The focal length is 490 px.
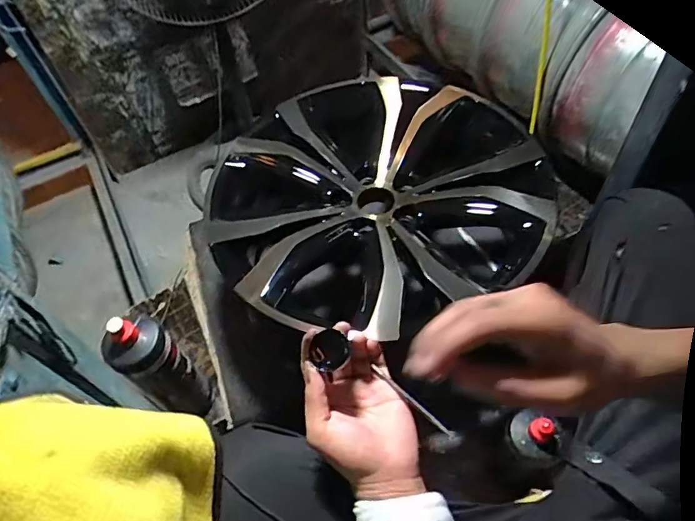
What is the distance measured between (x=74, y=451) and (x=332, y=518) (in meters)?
0.249

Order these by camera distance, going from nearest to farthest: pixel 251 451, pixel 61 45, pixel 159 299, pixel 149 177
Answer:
pixel 251 451 → pixel 159 299 → pixel 61 45 → pixel 149 177

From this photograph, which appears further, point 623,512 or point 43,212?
point 43,212

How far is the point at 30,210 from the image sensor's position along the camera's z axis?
51.33 inches

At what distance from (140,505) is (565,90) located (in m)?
0.880

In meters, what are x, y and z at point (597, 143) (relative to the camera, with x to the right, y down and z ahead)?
(0.460, -0.216, 0.906)

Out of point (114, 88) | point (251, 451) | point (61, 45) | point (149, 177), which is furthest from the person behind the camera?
point (149, 177)

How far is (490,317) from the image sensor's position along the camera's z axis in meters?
0.296

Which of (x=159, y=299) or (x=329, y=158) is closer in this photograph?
(x=329, y=158)

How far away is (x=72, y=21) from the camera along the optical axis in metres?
1.107

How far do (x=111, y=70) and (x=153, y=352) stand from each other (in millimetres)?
882

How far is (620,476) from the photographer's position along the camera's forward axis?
1.600 feet

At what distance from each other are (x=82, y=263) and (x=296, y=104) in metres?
0.804

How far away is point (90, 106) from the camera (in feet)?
4.132

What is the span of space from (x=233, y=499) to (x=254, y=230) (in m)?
0.402

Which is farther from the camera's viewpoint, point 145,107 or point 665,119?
point 145,107

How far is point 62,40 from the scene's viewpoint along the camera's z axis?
1.125 metres

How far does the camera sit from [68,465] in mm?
265

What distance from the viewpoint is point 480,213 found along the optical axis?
739 millimetres

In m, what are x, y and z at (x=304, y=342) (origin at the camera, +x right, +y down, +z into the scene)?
(-0.040, 0.076, 0.456)

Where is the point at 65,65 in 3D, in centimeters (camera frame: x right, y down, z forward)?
(-66.8, -46.4, 116.6)

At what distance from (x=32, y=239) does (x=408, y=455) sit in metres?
1.212

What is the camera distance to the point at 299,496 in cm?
44.5
